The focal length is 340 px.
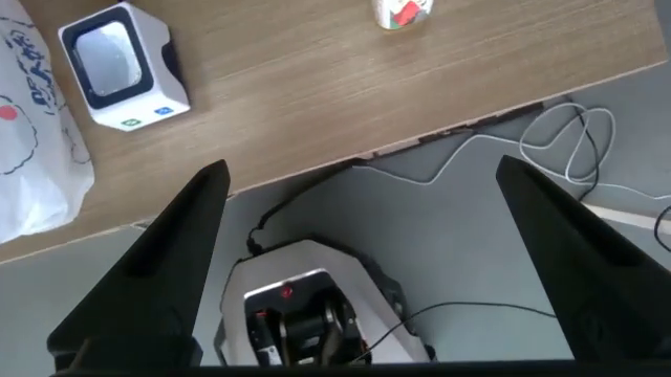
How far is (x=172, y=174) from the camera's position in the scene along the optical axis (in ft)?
1.278

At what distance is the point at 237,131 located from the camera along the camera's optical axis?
14.82 inches

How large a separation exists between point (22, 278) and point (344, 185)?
1.212m

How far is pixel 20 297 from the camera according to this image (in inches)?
48.38

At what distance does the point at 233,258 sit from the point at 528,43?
3.252 ft

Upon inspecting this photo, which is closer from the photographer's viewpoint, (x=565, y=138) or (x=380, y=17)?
(x=380, y=17)

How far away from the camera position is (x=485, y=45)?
0.334 meters

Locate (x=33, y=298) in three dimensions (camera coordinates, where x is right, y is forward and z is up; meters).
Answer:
(-1.077, 1.220, -0.407)

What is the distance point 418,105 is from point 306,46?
13.4 centimetres

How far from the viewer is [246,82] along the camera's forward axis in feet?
1.229

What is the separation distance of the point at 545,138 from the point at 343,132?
85.5 cm

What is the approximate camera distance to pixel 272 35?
37.0cm

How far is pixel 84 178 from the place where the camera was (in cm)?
40.9

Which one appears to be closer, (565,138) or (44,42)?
(44,42)

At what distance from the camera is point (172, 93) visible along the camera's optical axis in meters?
0.361

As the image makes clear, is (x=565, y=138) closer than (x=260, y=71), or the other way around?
(x=260, y=71)

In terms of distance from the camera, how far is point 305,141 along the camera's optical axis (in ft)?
1.193

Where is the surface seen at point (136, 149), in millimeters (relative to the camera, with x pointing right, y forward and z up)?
(-229, 398, 43)

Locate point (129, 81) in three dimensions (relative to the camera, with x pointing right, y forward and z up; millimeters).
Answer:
(-210, 350, 108)

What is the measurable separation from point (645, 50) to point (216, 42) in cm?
42.6

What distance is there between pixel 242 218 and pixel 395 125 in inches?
32.59
